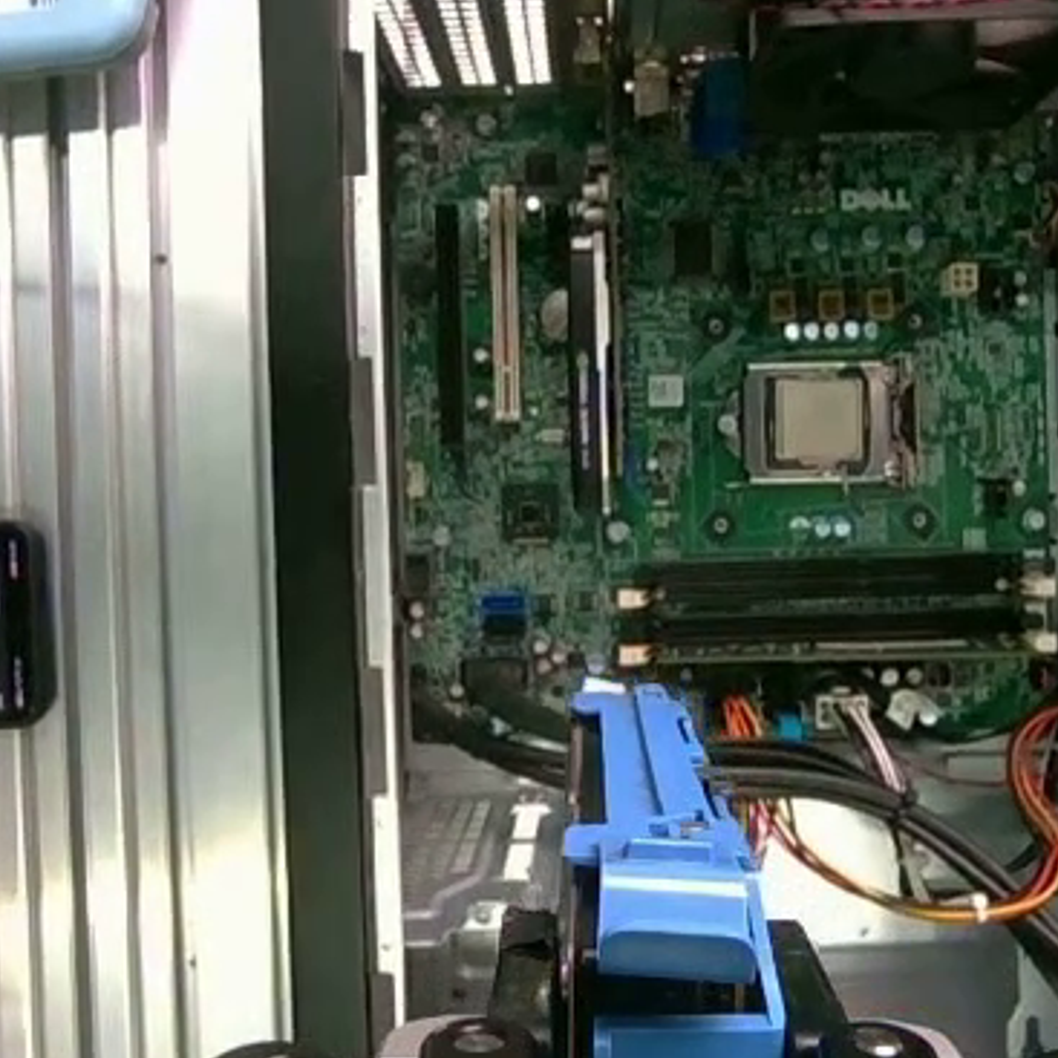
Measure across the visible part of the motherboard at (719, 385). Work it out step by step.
True size ≈ 19.8 cm
Opposite edges: (703, 682), (732, 152)
Size in pixels = √((732 - 703)² + (682 - 152)²) = 531 px
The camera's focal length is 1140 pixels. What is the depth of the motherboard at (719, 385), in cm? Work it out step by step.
Depth = focal length · true size / size in pixels = 1140 · 19.8 / 531 = 42.5 cm
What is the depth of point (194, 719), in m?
0.448
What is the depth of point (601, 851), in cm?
14.7
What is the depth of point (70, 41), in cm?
40.4
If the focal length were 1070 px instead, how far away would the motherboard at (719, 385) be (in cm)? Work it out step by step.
Depth = focal length · true size / size in pixels = 1070 · 19.8 / 531 = 39.9 cm
